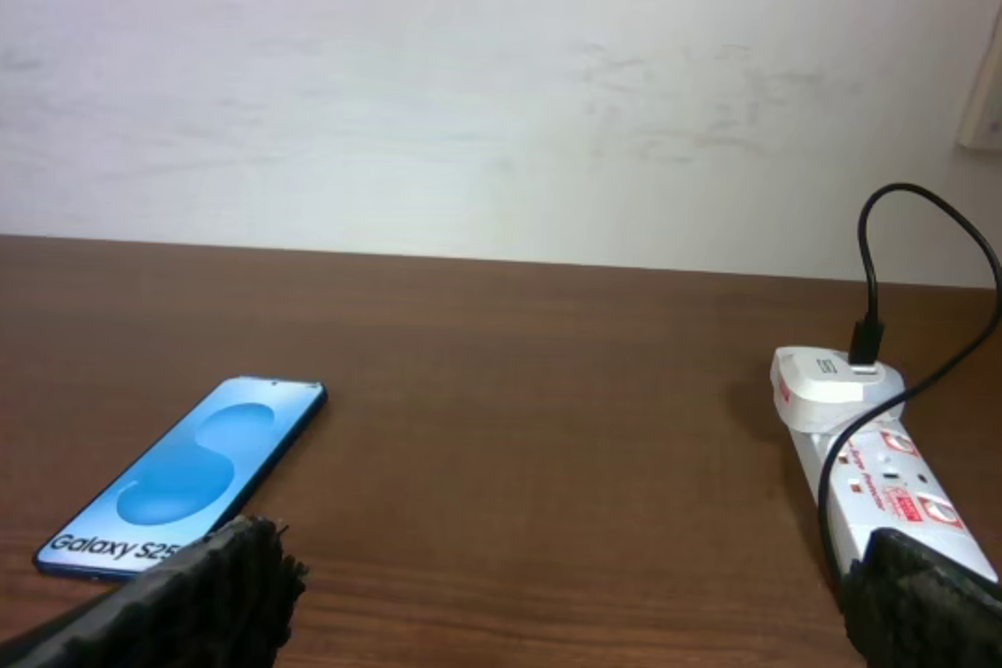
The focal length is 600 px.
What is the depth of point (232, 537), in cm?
8.3
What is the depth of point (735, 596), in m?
0.285
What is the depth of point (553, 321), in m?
0.518
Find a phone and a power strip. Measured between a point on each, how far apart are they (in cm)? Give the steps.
Phone: pixel (182, 490), depth ≈ 32.0 cm
Power strip: pixel (887, 492), depth ≈ 31.4 cm
Difference in the image plane ≈ 37.4 cm
Depth difference = 32.0 - 31.4 = 0.6 cm
Straight-line distance = √(difference in the image plane² + depth difference²) = √(37.4² + 0.6²) = 37.4 cm
